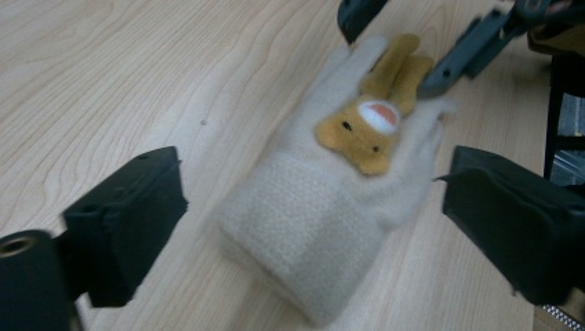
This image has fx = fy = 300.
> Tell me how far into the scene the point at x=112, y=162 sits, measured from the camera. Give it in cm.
about 17.6 centimeters
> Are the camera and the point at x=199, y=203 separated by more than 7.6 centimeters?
yes
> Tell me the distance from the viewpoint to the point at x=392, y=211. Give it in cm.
about 15.2 centimeters
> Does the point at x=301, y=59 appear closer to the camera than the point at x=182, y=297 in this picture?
no
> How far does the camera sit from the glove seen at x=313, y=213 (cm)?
about 13.7 centimeters
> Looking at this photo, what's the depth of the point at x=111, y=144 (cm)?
about 18.0 centimeters
